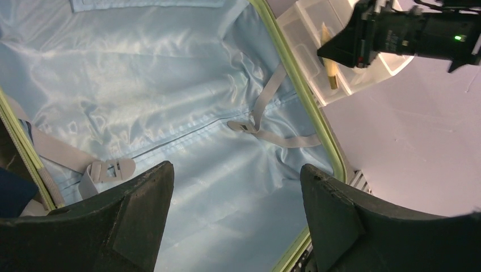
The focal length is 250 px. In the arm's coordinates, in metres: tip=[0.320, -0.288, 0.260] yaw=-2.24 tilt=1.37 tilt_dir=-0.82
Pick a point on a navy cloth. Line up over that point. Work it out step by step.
Navy cloth: at (19, 190)
Spot straight below the gripper: (128, 212)
Gap right in the picture ≈ -0.106 m
Gap up in the picture ≈ -0.008 m (measured in the arm's xy plane; from this camera angle, the point appears above the landing spot)
Picture right, in the arm's axes = (cos(yaw), sin(yaw)) = (cos(-2.24), sin(-2.24)) = (-0.620, -0.784)
Picture up, in the arm's axes = (-sin(yaw), cos(yaw)) = (0.784, -0.620)
Move = gap right × picture right + gap up × picture up = -0.106 × (-0.620, -0.784) + (-0.008) × (0.784, -0.620) = (0.059, 0.088) m
Goal = tip + move = (0.320, -0.288) + (0.059, 0.088) = (0.379, -0.200) m
Length of the move = √(0.059² + 0.088²) = 0.106 m
Lined up before the move (within 0.02 m)? 0.106 ≥ 0.02, so no
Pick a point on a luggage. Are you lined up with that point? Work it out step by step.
Luggage: at (144, 83)
Spot straight below the gripper: (128, 212)
Gap right in the picture ≈ -0.016 m (measured in the arm's xy plane; from this camera angle, the point appears right of the landing spot)
Gap up in the picture ≈ 0.194 m
Picture right, in the arm's axes = (cos(yaw), sin(yaw)) = (cos(-2.24), sin(-2.24)) = (-0.620, -0.784)
Picture up, in the arm's axes = (-sin(yaw), cos(yaw)) = (0.784, -0.620)
Move = gap right × picture right + gap up × picture up = -0.016 × (-0.620, -0.784) + 0.194 × (0.784, -0.620) = (0.162, -0.108) m
Goal = tip + move = (0.320, -0.288) + (0.162, -0.108) = (0.482, -0.396) m
Length of the move = √(0.162² + (-0.108)²) = 0.195 m
Lined up (within 0.02 m)? 0.195 ≥ 0.02, so no
